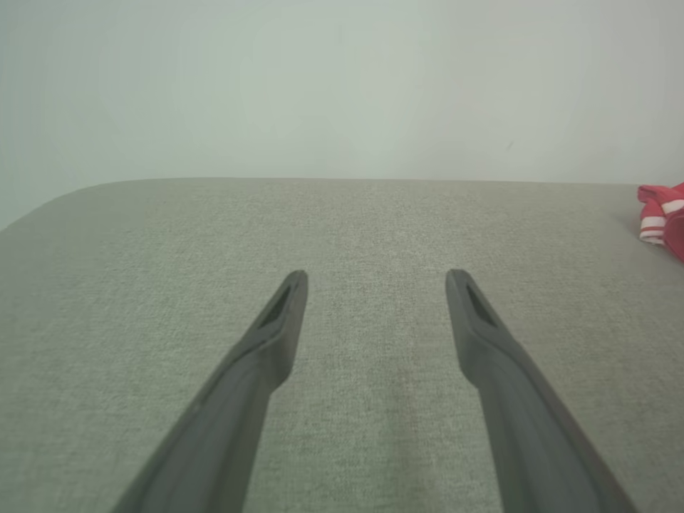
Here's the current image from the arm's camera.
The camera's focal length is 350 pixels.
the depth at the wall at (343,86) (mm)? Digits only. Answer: 478
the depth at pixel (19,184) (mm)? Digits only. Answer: 562
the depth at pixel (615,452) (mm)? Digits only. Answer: 139
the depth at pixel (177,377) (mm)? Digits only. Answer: 180
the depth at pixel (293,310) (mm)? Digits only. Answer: 92
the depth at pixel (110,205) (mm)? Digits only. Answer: 347
